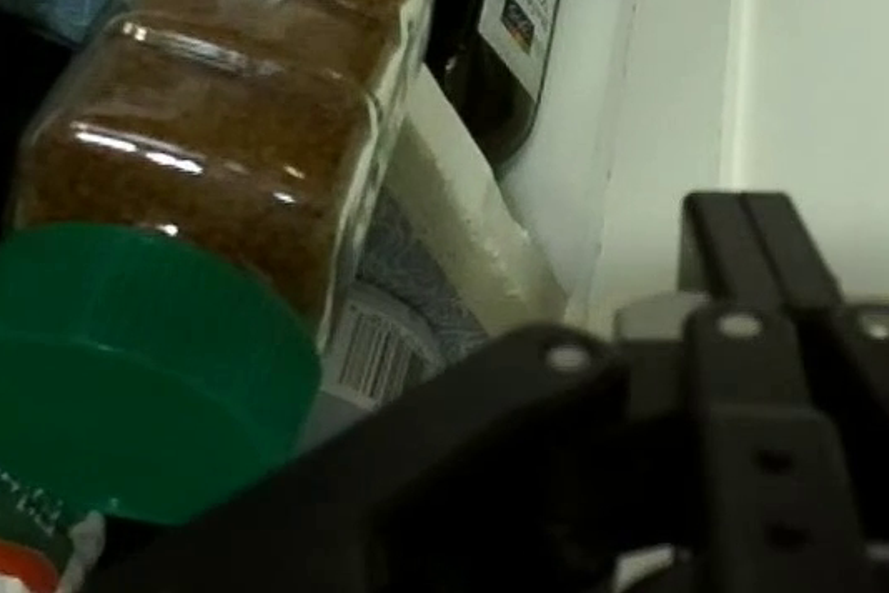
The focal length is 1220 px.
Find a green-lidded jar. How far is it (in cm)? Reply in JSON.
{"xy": [132, 345], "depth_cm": 19.6}
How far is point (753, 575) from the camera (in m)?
0.08
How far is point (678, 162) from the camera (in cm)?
38.4
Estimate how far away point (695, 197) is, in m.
0.17
